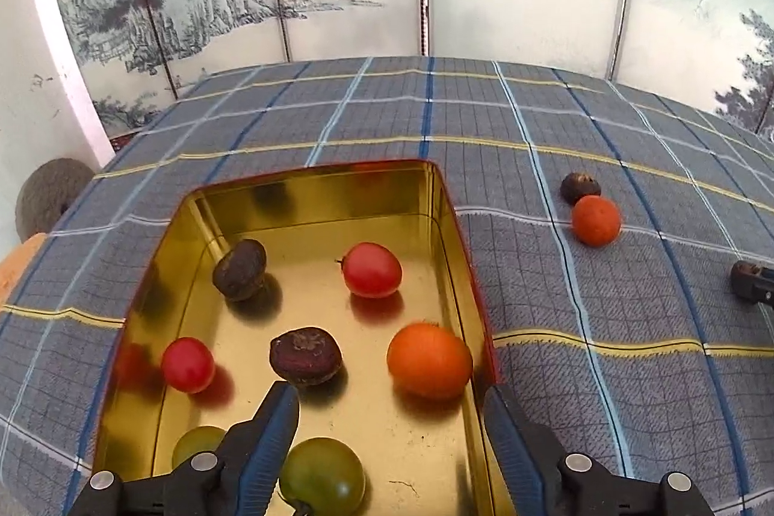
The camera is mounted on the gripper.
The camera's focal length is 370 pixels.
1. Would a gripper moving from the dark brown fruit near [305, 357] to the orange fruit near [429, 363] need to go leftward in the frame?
no
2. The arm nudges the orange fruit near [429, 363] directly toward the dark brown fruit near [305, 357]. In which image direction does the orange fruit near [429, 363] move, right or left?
left
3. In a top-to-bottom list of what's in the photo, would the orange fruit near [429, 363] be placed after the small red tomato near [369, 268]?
yes
